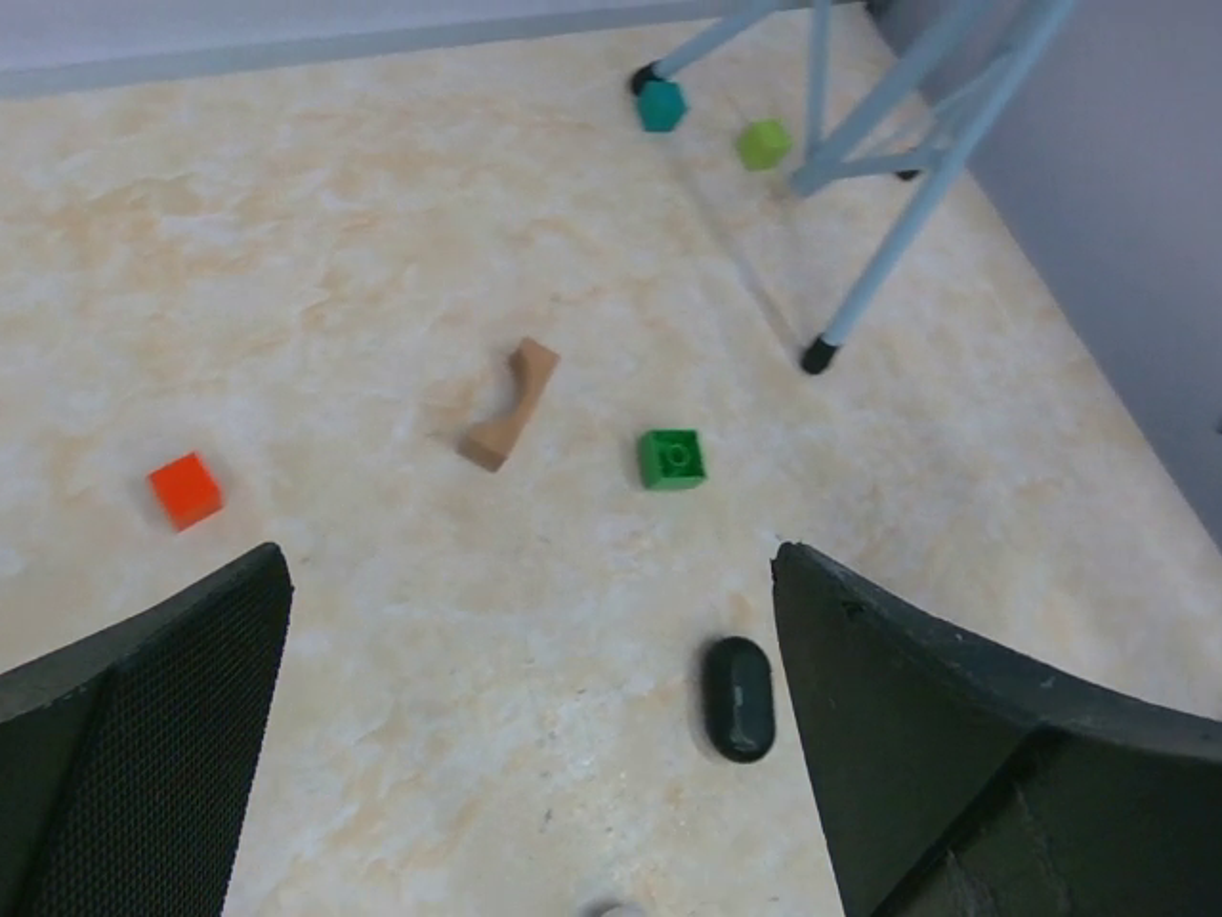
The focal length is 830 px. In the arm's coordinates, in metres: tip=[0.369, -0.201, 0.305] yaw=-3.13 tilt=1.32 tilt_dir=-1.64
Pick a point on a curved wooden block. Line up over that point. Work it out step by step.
Curved wooden block: at (487, 440)
Where the gripper would land: (353, 739)
Gap right in the picture ≈ 0.055 m
Gap up in the picture ≈ 0.154 m
Picture right, in the arm's axes = (cos(yaw), sin(yaw)) = (cos(-3.13), sin(-3.13)) = (-1.000, -0.012)
Picture up, in the arm's axes = (-sin(yaw), cos(yaw)) = (0.012, -1.000)
Move = gap right × picture right + gap up × picture up = 0.055 × (-1.000, -0.012) + 0.154 × (0.012, -1.000) = (-0.053, -0.155) m
Goal = tip + move = (0.369, -0.201) + (-0.053, -0.155) = (0.316, -0.356) m
Distance to move = √((-0.053)² + (-0.155)²) = 0.164 m
Lined up before moving (within 0.02 m)? 0.164 ≥ 0.02, so no
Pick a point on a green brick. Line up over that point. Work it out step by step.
Green brick: at (669, 447)
Where the gripper would land: (353, 739)
Gap right in the picture ≈ 0.165 m
Gap up in the picture ≈ 0.166 m
Picture right, in the arm's axes = (cos(yaw), sin(yaw)) = (cos(-3.13), sin(-3.13)) = (-1.000, -0.012)
Picture up, in the arm's axes = (-sin(yaw), cos(yaw)) = (0.012, -1.000)
Move = gap right × picture right + gap up × picture up = 0.165 × (-1.000, -0.012) + 0.166 × (0.012, -1.000) = (-0.163, -0.168) m
Goal = tip + move = (0.369, -0.201) + (-0.163, -0.168) = (0.206, -0.369) m
Distance to move = √((-0.163)² + (-0.168)²) = 0.234 m
Lined up before moving (within 0.02 m)? 0.234 ≥ 0.02, so no
